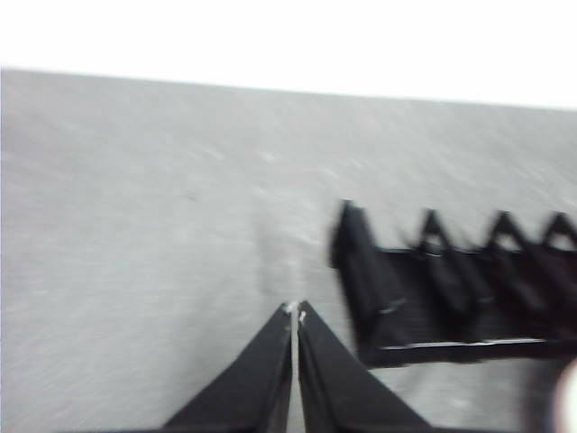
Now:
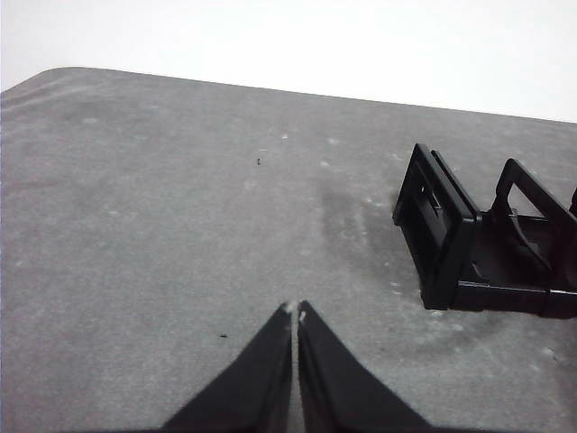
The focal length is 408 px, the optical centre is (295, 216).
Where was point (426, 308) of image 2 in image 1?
hidden
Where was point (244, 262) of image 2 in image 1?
[181, 340]
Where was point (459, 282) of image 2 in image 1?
[385, 348]
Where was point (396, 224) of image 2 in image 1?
[332, 266]
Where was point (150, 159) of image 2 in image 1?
[71, 207]
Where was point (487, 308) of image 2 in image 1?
[413, 362]
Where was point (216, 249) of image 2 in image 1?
[152, 327]
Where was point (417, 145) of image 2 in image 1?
[348, 200]
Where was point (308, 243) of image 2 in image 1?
[246, 304]
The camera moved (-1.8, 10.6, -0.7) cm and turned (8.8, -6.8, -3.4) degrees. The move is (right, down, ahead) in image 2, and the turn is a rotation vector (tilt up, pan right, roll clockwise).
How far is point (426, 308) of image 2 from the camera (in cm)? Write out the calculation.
Same point in image 1: hidden, so can't triangulate
Depth by eye: about 30.0 cm
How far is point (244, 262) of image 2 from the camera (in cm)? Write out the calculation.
Same point in image 1: (181, 340)
Lens distortion: small
Corrected for the turn = (181, 340) rotated by (-8.8, 6.8, 3.4) degrees = (217, 402)
Parallax in y = 402 - 262 = 140 px
Pixels from centre = 402 - 216 = 186 px
Depth = (focal length * move down - pixels from centre * move ahead) / parallax = (408 * 10.6 - 186 * (-0.7)) / 140 = (4324.8 - (-130.2)) / 140 = 4455 / 140 = 31.8 cm
